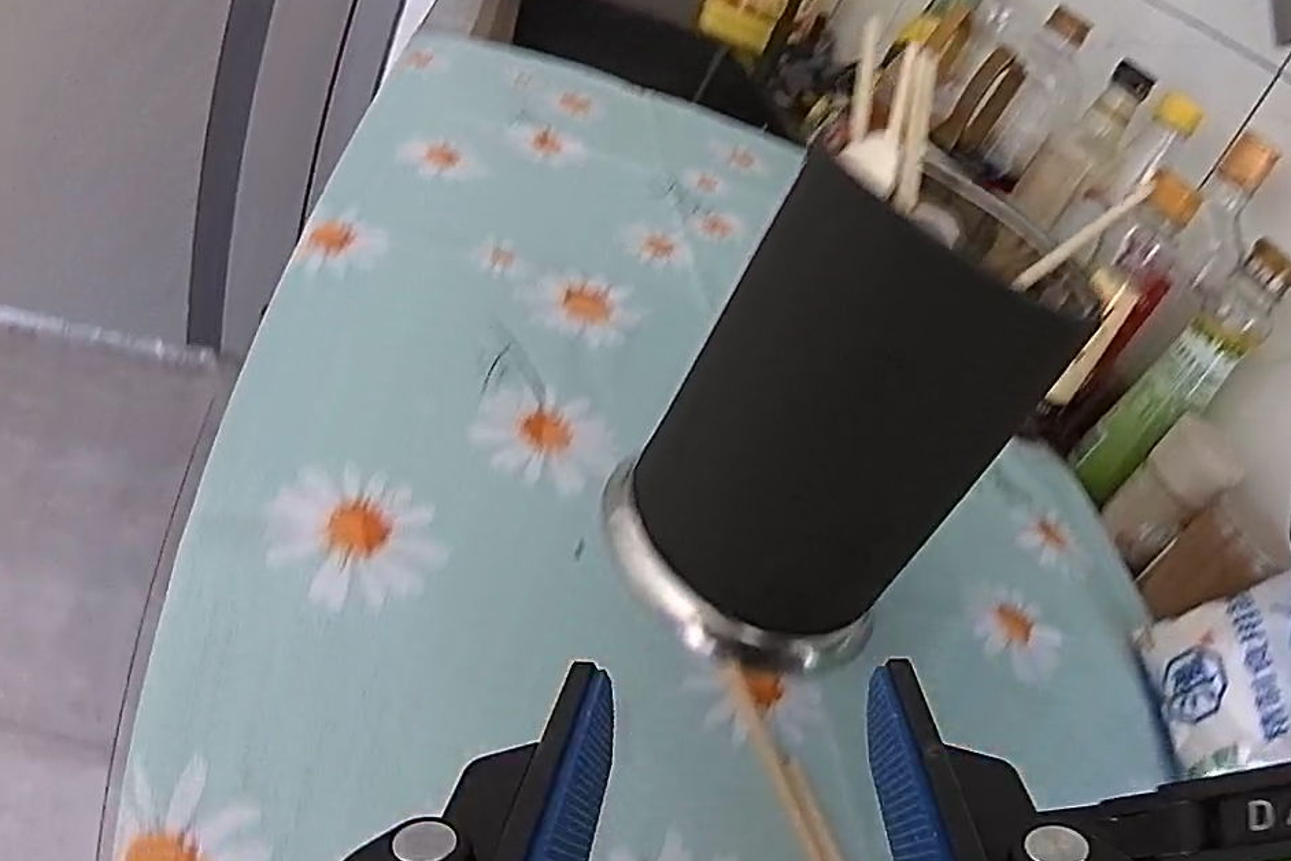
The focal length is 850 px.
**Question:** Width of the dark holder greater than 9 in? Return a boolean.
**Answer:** False

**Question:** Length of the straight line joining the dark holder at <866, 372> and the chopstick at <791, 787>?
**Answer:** Roughly 5 in

